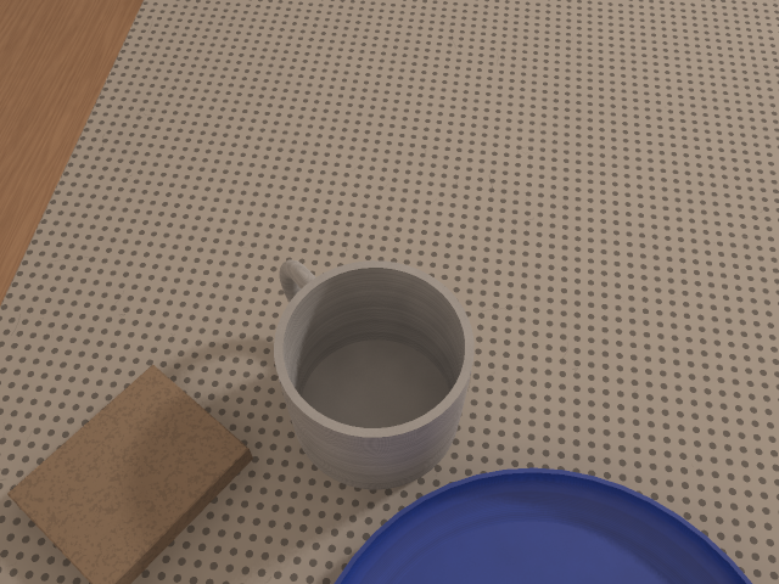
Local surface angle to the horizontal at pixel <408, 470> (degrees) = 89
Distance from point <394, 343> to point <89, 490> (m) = 0.18
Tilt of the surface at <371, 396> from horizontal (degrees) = 0
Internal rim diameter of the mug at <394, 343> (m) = 0.09
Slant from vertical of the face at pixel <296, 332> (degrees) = 0
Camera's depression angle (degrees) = 58
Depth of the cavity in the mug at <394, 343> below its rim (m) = 0.07
